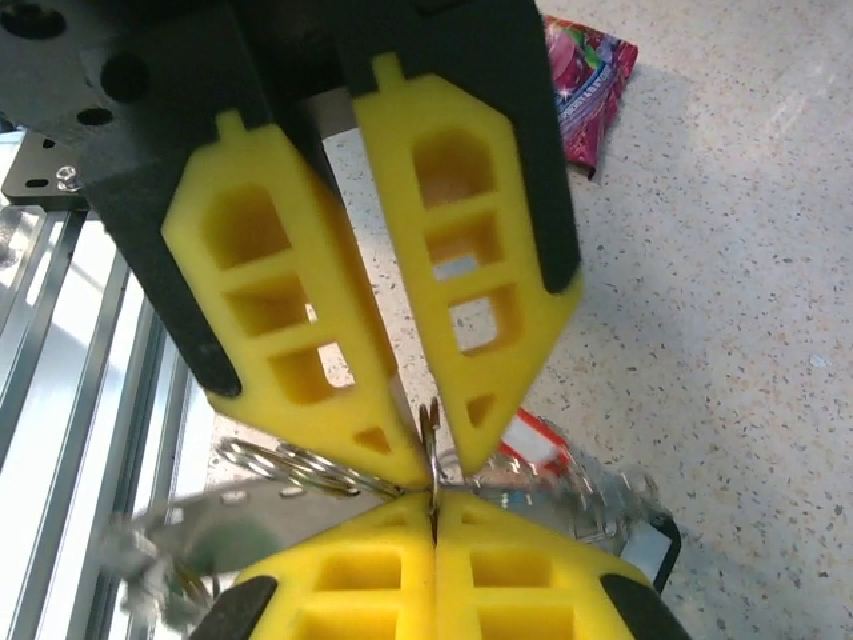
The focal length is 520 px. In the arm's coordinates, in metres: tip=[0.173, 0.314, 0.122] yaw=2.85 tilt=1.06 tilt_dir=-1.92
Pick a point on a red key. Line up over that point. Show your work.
Red key: at (540, 434)
Where the gripper would land: (408, 598)
Gap right in the image ≈ 0.054 m
Gap up in the image ≈ 0.062 m
Image right, in the arm's axes = (cos(yaw), sin(yaw)) = (cos(2.85), sin(2.85)) = (-0.958, 0.287)
Image up, in the arm's axes = (-sin(yaw), cos(yaw)) = (-0.287, -0.958)
Move = gap right · image right + gap up · image up = 0.054 · (-0.958, 0.287) + 0.062 · (-0.287, -0.958) = (-0.070, -0.044) m
New position = tip + move = (0.173, 0.314) + (-0.070, -0.044) = (0.103, 0.270) m
Length of the move = √((-0.070)² + (-0.044)²) = 0.083 m
Lined up already (within 0.02 m)? 0.083 ≥ 0.02, so no
